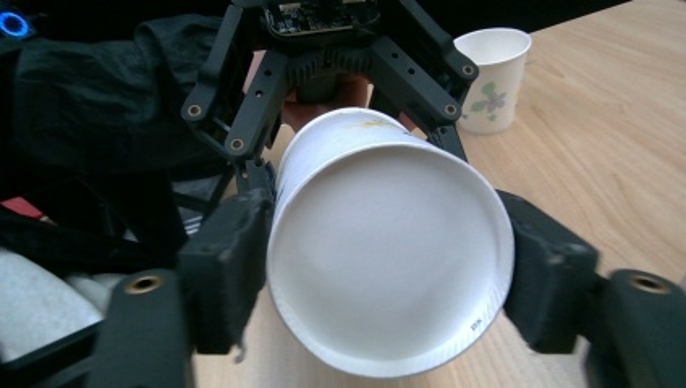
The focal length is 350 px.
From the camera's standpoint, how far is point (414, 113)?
5.92 inches

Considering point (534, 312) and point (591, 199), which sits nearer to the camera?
point (534, 312)

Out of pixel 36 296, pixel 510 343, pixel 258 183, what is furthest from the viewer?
pixel 36 296

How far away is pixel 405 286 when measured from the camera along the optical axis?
78mm

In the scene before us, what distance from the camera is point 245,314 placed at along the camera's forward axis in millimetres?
76

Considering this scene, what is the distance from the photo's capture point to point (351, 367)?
0.080m

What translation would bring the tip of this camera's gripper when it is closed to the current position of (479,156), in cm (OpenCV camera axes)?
(12.1, -4.2, 21.9)

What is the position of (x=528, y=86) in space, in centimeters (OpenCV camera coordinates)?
(20.8, -12.0, 39.1)

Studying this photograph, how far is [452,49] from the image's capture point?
154 millimetres

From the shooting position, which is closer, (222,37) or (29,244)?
(222,37)

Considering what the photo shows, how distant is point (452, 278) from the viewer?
78mm

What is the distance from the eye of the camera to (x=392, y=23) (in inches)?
6.25

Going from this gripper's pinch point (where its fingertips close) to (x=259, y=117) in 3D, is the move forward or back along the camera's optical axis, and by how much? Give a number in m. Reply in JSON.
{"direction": "forward", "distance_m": 0.028}

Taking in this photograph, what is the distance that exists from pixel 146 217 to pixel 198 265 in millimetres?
421

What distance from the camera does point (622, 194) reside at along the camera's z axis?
0.856 feet

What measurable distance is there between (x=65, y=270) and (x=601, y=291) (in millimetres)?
396

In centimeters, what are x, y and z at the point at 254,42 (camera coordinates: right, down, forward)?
(-3.9, -6.7, 15.5)

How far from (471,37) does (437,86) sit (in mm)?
237

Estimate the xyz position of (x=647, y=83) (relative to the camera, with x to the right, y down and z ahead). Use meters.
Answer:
(0.300, -0.108, 0.343)

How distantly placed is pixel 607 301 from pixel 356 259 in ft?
0.151

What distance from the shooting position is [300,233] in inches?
2.96

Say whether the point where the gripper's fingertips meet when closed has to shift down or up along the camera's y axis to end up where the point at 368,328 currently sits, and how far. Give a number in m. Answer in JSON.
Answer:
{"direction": "down", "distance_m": 0.024}

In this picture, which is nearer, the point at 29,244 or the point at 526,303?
the point at 526,303

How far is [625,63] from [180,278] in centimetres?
48.0

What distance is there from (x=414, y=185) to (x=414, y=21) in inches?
4.29

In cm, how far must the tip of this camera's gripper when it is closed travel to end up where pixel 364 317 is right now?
3.9

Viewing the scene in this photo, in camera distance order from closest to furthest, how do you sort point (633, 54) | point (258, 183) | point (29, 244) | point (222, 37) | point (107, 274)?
1. point (258, 183)
2. point (222, 37)
3. point (29, 244)
4. point (107, 274)
5. point (633, 54)
